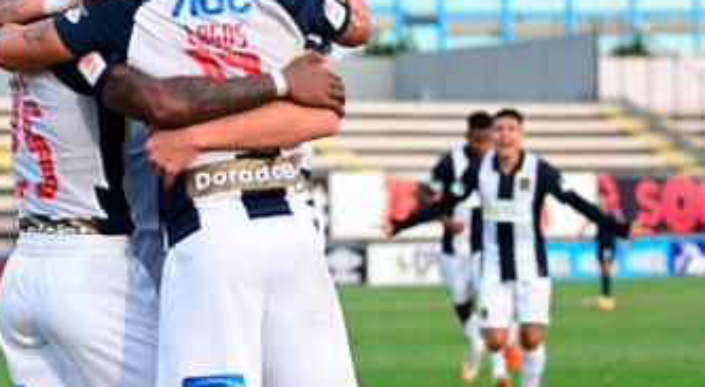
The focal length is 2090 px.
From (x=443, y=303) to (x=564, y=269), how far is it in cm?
1242

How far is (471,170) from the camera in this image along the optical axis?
1802cm

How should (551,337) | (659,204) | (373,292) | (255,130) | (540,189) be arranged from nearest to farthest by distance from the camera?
(255,130), (540,189), (551,337), (373,292), (659,204)

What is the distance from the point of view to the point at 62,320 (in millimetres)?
6463

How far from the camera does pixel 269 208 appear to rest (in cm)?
604

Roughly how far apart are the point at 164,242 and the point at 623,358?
16.4 metres

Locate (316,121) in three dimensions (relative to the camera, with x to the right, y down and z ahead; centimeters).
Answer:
(-11, -21, 610)

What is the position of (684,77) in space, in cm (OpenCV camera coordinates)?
(1040, -365, 6608)

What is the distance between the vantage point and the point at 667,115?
64.3 meters

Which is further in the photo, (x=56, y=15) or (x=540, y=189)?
(x=540, y=189)

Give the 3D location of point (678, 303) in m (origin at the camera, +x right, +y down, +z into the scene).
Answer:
(5.40, 1.83, 35.01)

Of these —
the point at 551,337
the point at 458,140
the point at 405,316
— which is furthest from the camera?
the point at 458,140

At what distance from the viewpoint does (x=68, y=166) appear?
6570mm

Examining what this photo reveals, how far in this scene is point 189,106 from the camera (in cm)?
594

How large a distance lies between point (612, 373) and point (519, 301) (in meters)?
3.94

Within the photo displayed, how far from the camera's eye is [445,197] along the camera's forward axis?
18.6 m

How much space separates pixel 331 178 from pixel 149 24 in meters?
40.8

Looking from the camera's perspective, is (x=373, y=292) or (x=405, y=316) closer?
(x=405, y=316)

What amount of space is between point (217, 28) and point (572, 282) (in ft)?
134

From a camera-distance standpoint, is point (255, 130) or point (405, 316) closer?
point (255, 130)

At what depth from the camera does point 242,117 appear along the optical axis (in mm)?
6014

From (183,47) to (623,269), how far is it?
44068 mm

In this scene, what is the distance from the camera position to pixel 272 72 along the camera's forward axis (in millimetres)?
6084
